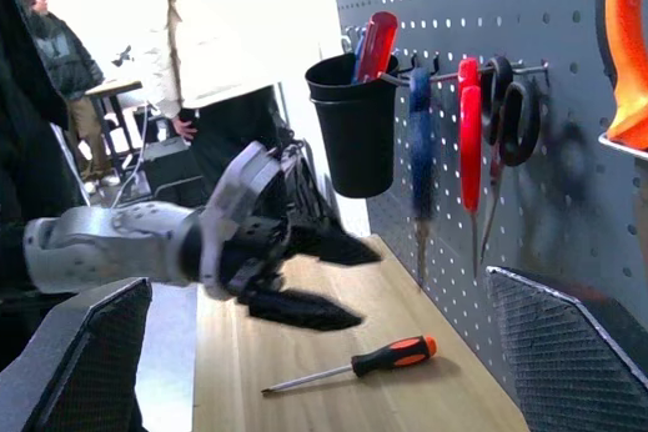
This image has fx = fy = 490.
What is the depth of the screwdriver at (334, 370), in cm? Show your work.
Actual span ≈ 17.8 cm
Opposite edges: (265, 388), (436, 345)
Apparent span = sqrt((436 - 265)^2 + (388 - 345)^2) = 176 px
Distance from the camera = focal length * actual span / apparent span = 490 * 17.8 / 176 = 49.6 cm
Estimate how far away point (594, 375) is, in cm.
7.0
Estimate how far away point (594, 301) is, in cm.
7.4
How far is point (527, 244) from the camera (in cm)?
34.7
